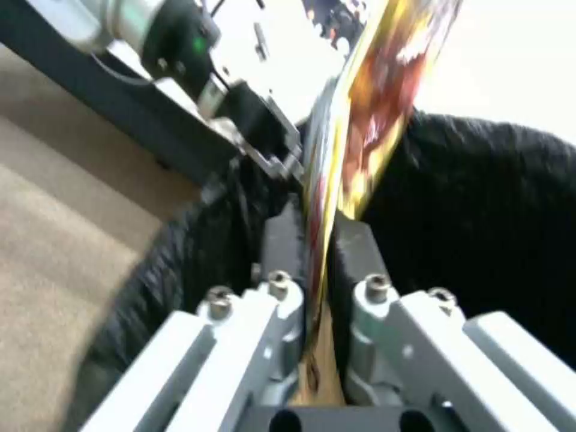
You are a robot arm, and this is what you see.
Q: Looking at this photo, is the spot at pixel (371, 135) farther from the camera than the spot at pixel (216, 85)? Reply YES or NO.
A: NO
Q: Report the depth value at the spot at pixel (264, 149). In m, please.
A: The camera is 0.232 metres from the spot at pixel (264, 149).
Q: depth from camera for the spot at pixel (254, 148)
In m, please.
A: The depth is 0.229 metres.
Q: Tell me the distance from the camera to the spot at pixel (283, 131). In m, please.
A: Close to 0.234 metres.
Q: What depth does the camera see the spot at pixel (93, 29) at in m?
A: It's about 0.235 metres away.
